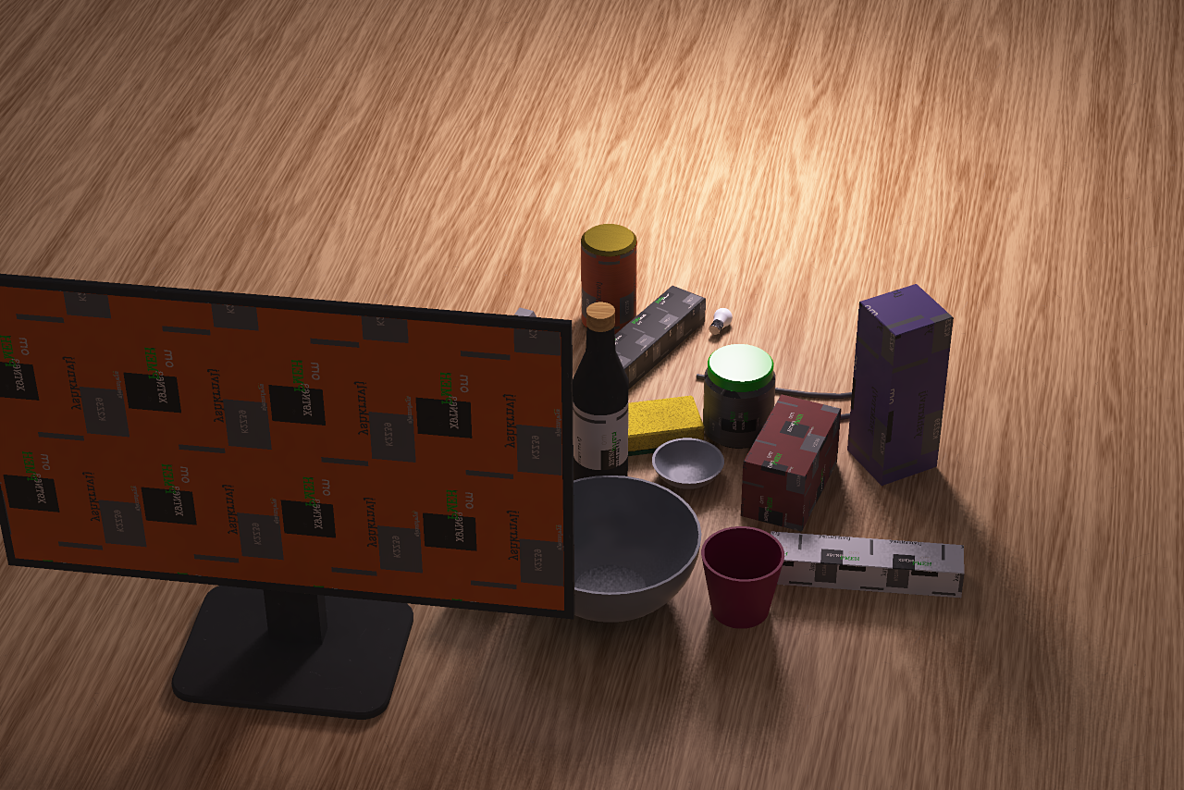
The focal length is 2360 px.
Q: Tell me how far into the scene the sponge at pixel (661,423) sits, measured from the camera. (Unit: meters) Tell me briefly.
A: It's 2.64 metres away.
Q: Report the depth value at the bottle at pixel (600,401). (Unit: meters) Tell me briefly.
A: The camera is 2.50 metres from the bottle at pixel (600,401).
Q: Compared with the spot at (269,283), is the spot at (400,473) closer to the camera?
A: Yes
